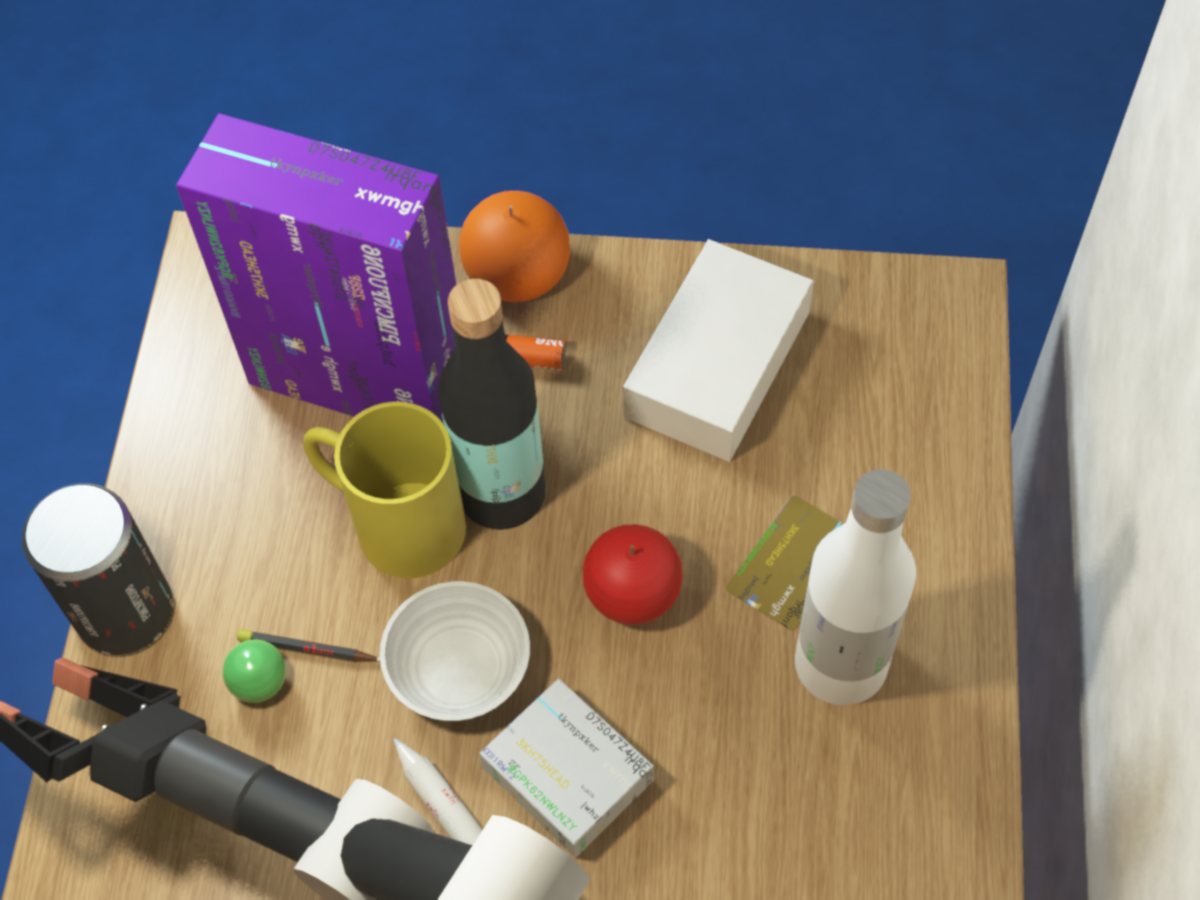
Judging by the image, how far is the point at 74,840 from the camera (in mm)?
1122

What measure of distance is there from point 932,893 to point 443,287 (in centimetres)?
48.3

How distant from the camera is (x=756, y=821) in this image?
1119 mm

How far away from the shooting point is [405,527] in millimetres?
1142

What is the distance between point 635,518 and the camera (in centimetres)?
122.4

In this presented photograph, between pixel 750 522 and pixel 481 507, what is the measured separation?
18.2 cm

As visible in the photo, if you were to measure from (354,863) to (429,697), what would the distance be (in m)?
0.228

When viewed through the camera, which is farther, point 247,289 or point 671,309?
point 671,309

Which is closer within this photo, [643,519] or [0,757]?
[643,519]

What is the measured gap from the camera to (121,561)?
3.582ft

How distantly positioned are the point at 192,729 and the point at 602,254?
1.596 ft

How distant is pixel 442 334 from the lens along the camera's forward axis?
118.6 cm

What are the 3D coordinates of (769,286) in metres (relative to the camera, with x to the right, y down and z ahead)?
(0.118, -0.114, 1.263)

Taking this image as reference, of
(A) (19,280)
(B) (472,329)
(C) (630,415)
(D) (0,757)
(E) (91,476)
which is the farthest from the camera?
(A) (19,280)

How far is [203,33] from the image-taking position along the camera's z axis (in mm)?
2281

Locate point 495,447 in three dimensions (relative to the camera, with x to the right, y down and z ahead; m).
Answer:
(-0.065, -0.002, 1.124)

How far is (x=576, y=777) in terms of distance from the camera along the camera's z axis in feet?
3.629
